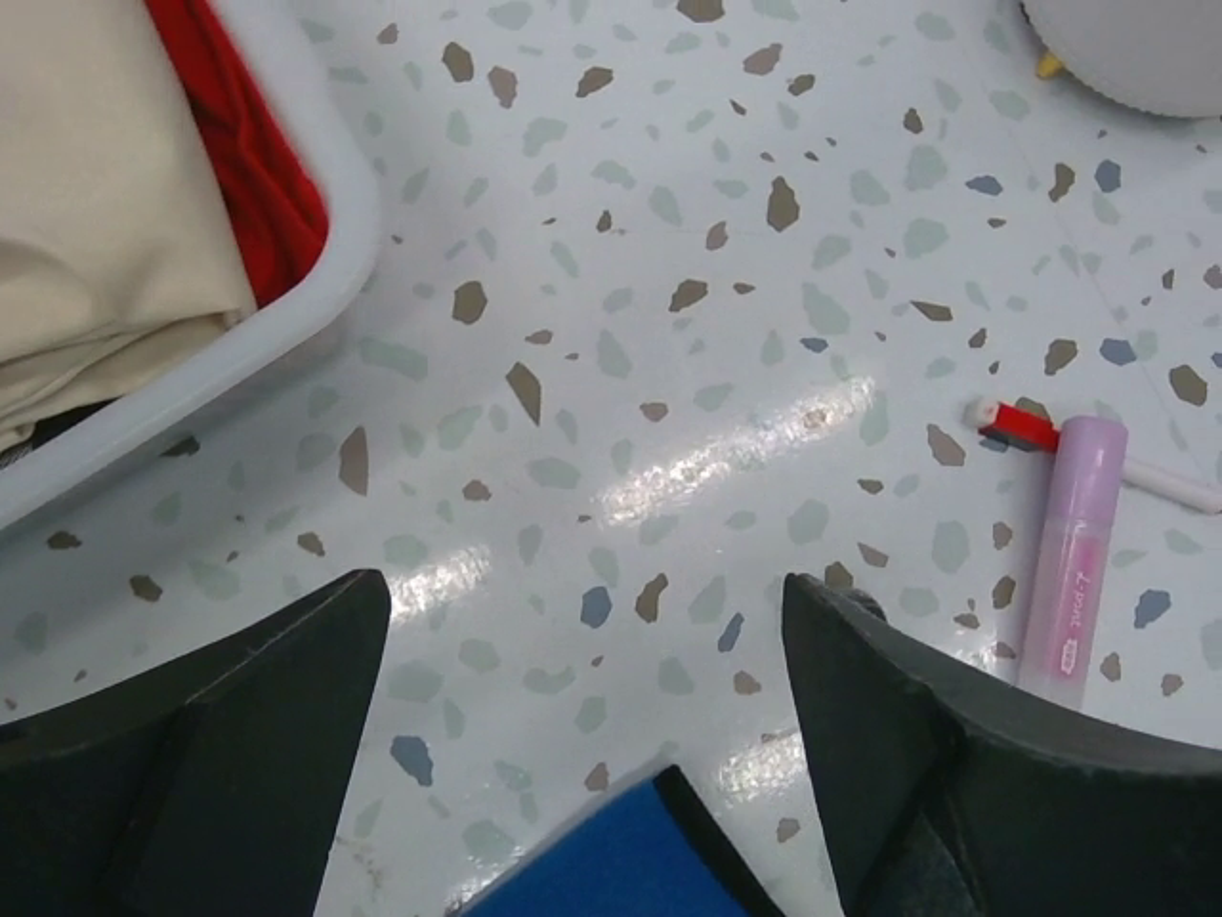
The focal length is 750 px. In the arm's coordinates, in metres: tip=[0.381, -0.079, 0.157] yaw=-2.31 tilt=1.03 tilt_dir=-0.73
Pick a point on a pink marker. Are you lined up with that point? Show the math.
Pink marker: pixel (1089, 472)
Going straight down, the gripper lands at: (598, 596)
Offset right in the picture ~ 0.187 m
Offset up in the picture ~ 0.046 m
Picture right, in the arm's axes = (cos(yaw), sin(yaw)) = (cos(-2.31), sin(-2.31)) = (-0.674, -0.739)
Picture up, in the arm's axes = (-sin(yaw), cos(yaw)) = (0.739, -0.674)
Move = offset right * picture right + offset up * picture up = 0.187 * (-0.674, -0.739) + 0.046 * (0.739, -0.674) = (-0.092, -0.169) m
New position = tip + move = (0.381, -0.079) + (-0.092, -0.169) = (0.289, -0.248) m
Distance to move = sqrt((-0.092)**2 + (-0.169)**2) = 0.192 m
Lined up (within 0.02 m)? 0.192 >= 0.02, so no
